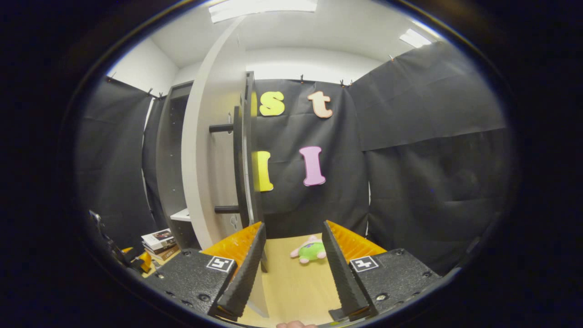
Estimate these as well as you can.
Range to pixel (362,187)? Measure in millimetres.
1054 millimetres
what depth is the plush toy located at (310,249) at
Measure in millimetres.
658 millimetres
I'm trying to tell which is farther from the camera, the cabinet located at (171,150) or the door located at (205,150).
the cabinet
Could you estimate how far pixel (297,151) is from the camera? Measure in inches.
41.3 inches
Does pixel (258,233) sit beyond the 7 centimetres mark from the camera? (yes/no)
yes
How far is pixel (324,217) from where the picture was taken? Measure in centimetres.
105.8 centimetres
